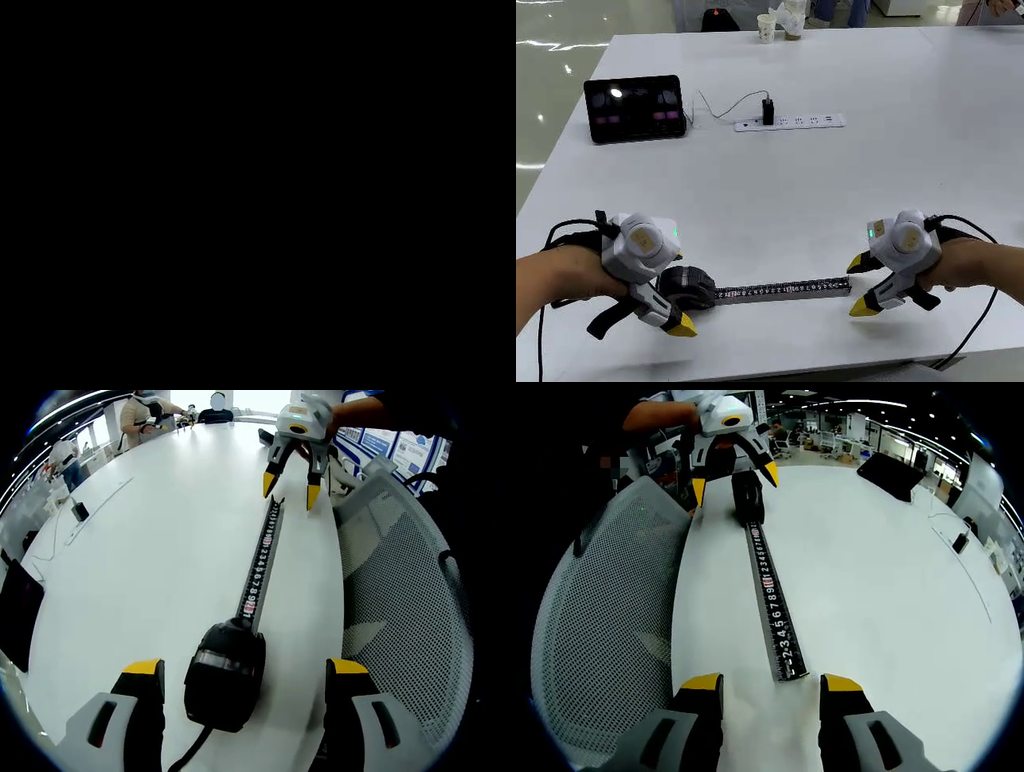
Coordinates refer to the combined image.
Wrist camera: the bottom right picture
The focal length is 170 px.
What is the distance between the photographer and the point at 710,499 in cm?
35.6

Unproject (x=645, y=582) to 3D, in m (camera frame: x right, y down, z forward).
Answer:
(-0.177, -0.013, 0.187)

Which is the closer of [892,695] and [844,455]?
[892,695]

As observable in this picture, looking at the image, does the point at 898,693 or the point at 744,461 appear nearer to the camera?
the point at 898,693

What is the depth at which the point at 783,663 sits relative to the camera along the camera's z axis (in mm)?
129

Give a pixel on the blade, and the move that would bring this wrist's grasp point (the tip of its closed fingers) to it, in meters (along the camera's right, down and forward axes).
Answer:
(771, 608), offset (-0.004, -0.045, 0.038)

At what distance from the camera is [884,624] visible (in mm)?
152

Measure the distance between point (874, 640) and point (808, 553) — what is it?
5.44 inches

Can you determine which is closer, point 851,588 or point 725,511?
point 851,588

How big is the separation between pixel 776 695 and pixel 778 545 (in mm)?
185

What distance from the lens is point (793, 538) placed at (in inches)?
9.26

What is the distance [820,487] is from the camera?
345 mm

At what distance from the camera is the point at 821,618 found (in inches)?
6.47

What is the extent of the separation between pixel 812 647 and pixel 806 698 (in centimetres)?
4.8

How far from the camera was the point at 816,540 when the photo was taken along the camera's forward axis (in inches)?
9.05

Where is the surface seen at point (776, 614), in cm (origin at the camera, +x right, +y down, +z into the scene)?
(0.4, 2.2, 15.9)

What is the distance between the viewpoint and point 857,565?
0.657 ft

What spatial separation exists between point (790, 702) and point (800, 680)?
22mm
